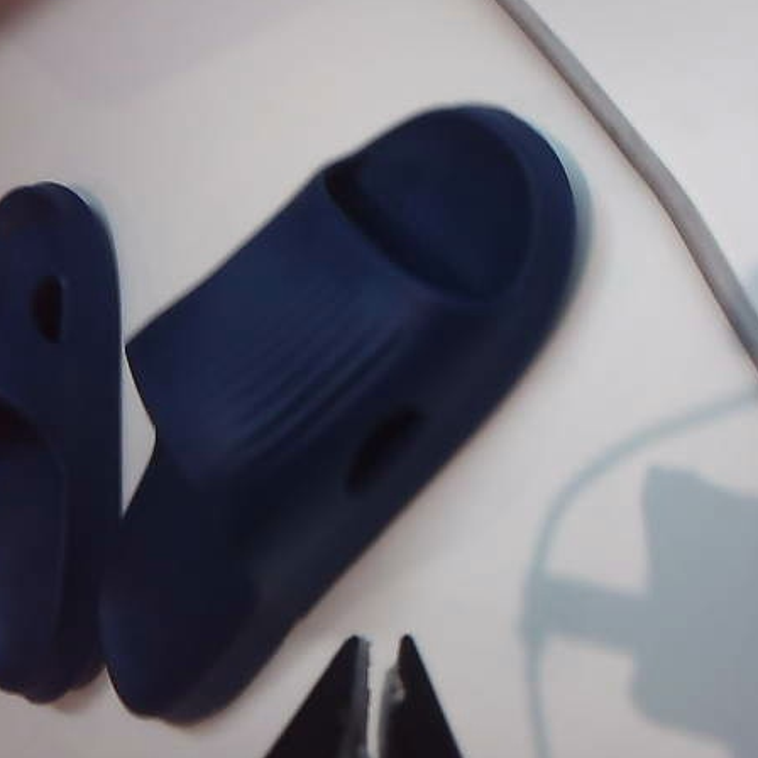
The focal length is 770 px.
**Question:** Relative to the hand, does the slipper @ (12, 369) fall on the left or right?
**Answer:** Left, judging by the image.

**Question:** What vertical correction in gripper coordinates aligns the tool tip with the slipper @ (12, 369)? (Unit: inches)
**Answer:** Go 4.6 in down.

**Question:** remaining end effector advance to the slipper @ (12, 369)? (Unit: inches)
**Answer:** 9.6 in forward.

